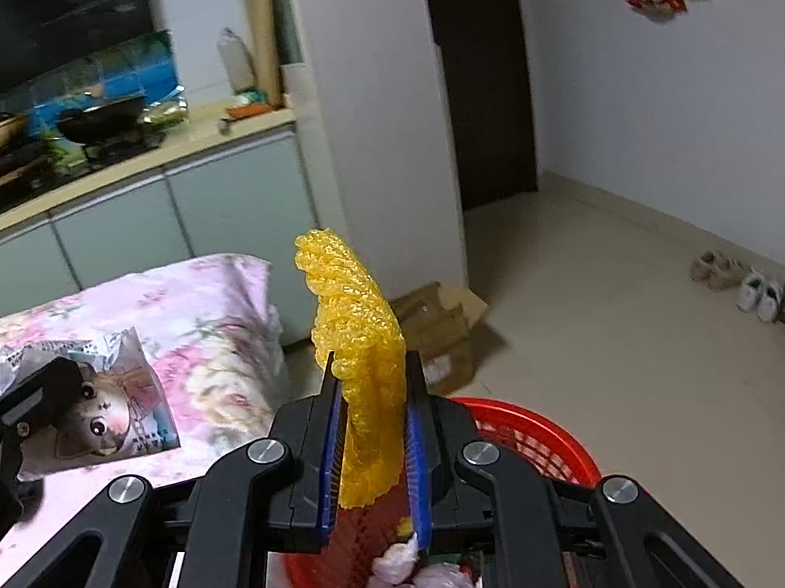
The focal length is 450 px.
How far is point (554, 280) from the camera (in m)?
1.589
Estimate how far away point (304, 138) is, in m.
1.152
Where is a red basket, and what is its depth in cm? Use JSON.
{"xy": [331, 578], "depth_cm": 25.8}
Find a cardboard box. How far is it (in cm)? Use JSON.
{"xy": [436, 317], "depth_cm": 111.2}
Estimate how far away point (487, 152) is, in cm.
221.3
